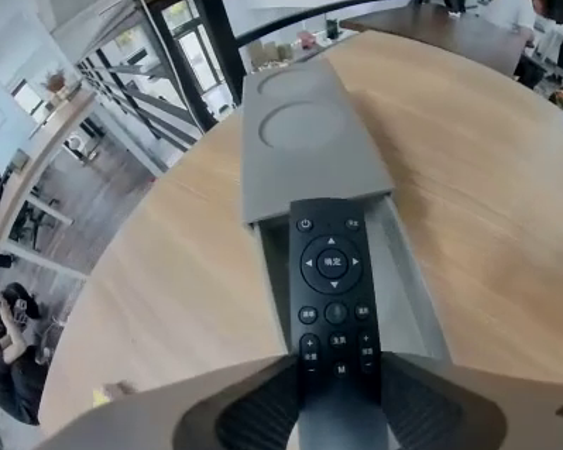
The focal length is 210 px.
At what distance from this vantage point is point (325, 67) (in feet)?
0.839

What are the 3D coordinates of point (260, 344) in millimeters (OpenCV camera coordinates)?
(-24, 114, 189)

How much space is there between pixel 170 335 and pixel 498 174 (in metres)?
0.471

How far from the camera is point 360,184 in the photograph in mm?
162

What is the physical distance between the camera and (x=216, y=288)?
228 mm

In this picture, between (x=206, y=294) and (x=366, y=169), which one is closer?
(x=366, y=169)

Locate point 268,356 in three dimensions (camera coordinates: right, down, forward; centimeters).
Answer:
(-1.6, 12.3, 18.2)

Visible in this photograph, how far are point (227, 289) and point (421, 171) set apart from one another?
0.272 metres

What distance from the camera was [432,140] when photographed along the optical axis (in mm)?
251

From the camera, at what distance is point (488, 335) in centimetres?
12.9

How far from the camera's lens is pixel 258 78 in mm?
275

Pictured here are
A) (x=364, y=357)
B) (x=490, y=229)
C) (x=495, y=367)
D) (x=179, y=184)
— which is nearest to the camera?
(x=364, y=357)

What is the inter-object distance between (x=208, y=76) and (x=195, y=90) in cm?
805.4

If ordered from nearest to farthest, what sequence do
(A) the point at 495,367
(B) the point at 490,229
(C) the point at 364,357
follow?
1. (C) the point at 364,357
2. (A) the point at 495,367
3. (B) the point at 490,229

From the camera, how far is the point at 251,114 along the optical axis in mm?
237

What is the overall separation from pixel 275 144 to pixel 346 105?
3.55 inches

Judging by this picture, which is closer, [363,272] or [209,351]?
[363,272]

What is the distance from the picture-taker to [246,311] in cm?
20.8

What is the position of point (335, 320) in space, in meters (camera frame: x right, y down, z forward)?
(0.023, 0.044, 0.089)

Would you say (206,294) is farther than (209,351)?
Yes

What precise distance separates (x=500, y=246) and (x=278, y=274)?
0.250m

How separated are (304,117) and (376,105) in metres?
0.182

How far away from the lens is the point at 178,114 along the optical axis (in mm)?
774
